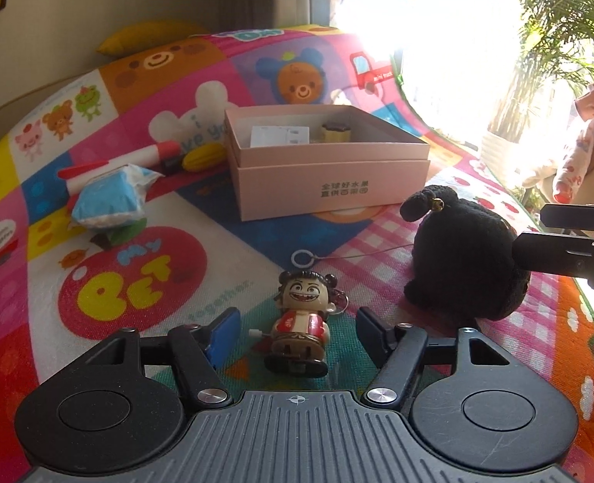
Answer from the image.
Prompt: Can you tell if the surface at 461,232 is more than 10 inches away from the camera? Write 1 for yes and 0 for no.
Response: 0

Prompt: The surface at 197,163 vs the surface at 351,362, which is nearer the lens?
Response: The surface at 351,362

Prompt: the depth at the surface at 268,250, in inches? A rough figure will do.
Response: Approximately 9 inches

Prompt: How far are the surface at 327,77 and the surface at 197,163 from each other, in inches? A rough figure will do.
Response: Approximately 11 inches

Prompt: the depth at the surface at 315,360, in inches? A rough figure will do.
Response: Approximately 5 inches

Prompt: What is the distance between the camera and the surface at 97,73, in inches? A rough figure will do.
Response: Approximately 13 inches

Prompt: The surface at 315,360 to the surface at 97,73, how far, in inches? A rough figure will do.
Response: Approximately 20 inches

